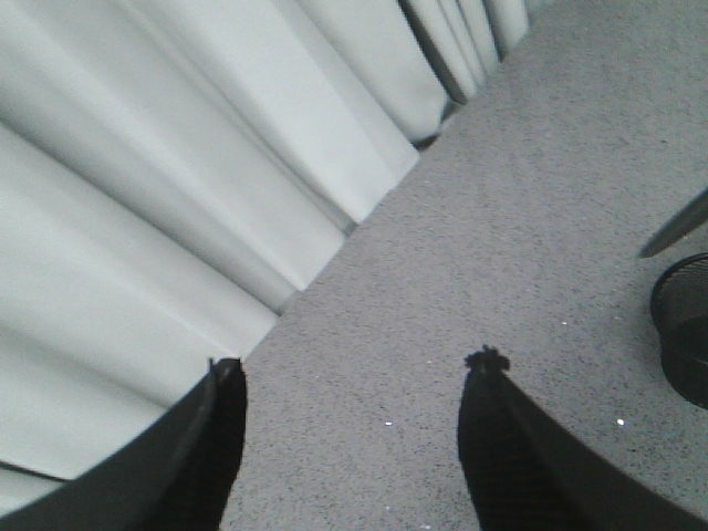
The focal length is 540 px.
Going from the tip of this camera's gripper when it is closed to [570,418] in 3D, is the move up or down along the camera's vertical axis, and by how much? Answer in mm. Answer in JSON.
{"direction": "down", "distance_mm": 115}

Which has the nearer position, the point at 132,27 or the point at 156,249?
the point at 132,27

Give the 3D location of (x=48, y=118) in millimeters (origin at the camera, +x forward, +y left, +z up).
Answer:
(447, 249, 101)

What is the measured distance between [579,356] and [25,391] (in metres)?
0.49

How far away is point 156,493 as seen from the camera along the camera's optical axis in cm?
6.6

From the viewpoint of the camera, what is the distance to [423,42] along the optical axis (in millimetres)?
697

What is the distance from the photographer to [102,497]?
0.07 meters

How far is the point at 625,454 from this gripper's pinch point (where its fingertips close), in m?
0.40

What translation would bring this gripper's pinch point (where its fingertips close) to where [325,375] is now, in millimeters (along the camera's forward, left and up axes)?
(474, 31, -110)

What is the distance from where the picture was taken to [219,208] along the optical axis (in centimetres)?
54.8

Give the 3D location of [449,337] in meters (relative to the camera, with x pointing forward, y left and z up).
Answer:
(0.553, -0.096, -0.096)

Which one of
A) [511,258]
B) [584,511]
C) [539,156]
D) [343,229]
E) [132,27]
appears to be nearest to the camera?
[584,511]

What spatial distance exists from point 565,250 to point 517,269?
0.05 meters

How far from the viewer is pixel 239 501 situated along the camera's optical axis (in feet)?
1.81

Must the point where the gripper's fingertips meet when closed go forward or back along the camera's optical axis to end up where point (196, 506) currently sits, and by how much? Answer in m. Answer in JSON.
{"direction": "back", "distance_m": 0.034}

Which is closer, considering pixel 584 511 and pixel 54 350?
pixel 584 511

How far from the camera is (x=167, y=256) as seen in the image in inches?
20.98

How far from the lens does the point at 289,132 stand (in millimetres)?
585

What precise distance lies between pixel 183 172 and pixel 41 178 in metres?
0.12

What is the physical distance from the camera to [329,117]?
23.26 inches

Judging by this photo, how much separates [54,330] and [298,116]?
0.32 metres

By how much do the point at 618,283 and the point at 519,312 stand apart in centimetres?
9.3

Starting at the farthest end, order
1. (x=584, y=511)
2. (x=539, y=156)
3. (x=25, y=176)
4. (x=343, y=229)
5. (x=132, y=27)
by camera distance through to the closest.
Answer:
(x=343, y=229), (x=539, y=156), (x=132, y=27), (x=25, y=176), (x=584, y=511)

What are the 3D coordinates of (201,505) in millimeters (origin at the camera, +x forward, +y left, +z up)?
(85, 24, -41)

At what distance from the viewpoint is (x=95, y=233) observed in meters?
0.47

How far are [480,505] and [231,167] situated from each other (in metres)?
0.48

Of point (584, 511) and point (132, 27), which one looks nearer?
point (584, 511)
